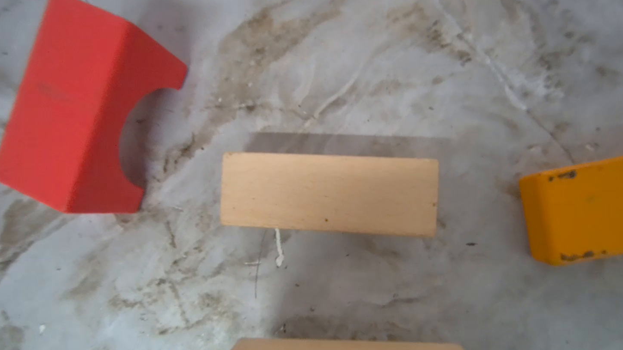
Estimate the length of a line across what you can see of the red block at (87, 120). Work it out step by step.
Actual size ≈ 5.9 cm
Edge pixels: (56, 209), (123, 19)
Size in pixels = √((123 - 56)² + (209 - 19)²) = 201 px
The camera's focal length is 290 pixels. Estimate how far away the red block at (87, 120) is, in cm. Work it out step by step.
Depth = focal length · actual size / size in pixels = 290 · 5.9 / 201 = 8.5 cm
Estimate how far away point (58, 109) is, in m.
0.090
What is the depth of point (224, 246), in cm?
11.6
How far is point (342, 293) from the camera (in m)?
0.111
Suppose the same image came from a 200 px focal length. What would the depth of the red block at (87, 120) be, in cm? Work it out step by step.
Depth = focal length · actual size / size in pixels = 200 · 5.9 / 201 = 5.9 cm
